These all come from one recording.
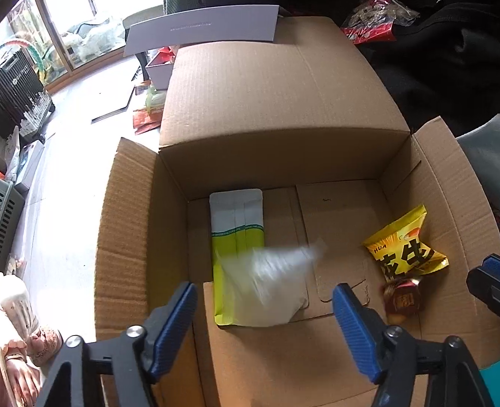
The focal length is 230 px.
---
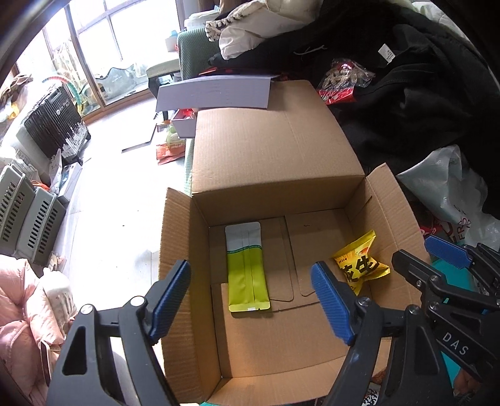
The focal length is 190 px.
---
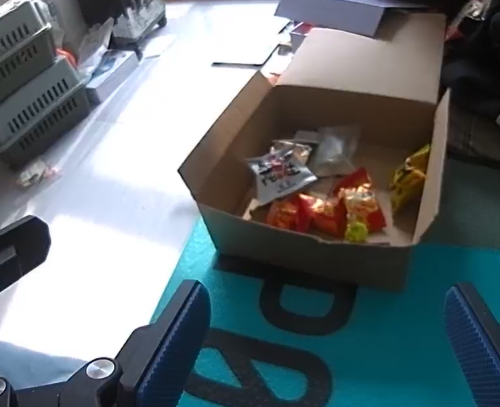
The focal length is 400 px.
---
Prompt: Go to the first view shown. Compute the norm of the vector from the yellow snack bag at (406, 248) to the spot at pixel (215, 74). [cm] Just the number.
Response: 23.8

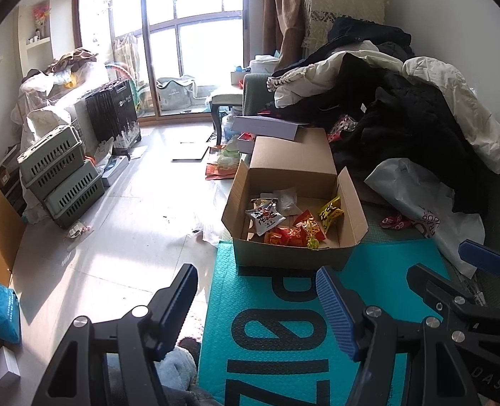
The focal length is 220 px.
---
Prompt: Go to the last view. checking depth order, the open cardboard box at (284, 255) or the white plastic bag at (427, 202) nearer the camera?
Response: open cardboard box

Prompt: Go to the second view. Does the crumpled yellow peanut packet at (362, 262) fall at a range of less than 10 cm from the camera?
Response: no

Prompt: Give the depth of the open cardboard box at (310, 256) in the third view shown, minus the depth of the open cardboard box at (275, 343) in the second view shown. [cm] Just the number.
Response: 20.7

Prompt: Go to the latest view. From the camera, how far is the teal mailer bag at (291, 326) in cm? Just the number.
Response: 34.1

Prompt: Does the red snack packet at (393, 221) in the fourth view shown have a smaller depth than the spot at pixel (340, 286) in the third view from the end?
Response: no

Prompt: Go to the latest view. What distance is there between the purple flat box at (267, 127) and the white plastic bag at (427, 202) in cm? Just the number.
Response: 54.2

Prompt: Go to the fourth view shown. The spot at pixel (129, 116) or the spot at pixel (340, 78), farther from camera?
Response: spot at pixel (129, 116)

